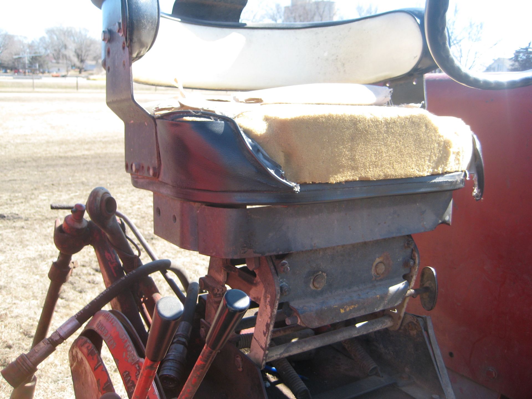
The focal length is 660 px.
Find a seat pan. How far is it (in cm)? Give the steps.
Position in the image: (341, 132)
Opposite edges: (153, 108), (472, 153)
Size in pixels = √((472 − 153)² + (153 − 108)²) = 322 px
Actual size ≈ 45.8 cm
Distance = focal length × actual size ÷ size in pixels = 660 × 45.8 ÷ 322 = 93.9 cm
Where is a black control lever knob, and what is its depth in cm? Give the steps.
Position in the image: (163, 327)
Opposite edges: (152, 361), (173, 297)
Size in pixels = √((173 − 152)² + (361 − 297)²) = 67 px
Actual size ≈ 8.0 cm
Distance = focal length × actual size ÷ size in pixels = 660 × 8.0 ÷ 67 = 78.8 cm
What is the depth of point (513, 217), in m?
1.323
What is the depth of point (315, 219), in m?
0.942
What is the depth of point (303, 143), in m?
0.881
